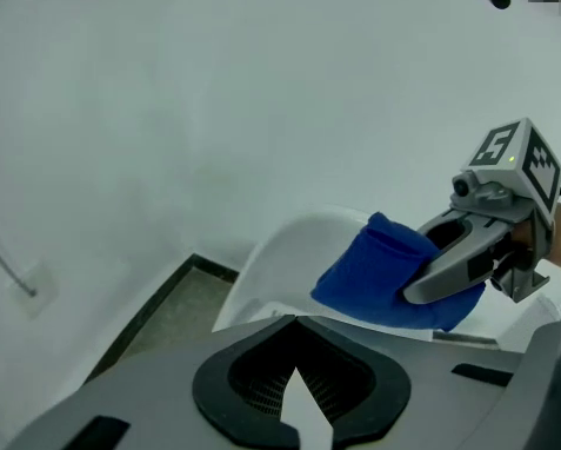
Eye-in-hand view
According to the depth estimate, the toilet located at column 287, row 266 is 30.1 cm from the camera.
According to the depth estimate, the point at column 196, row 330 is 58.5 cm from the camera.
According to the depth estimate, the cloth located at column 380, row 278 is 12.8 cm from the camera.
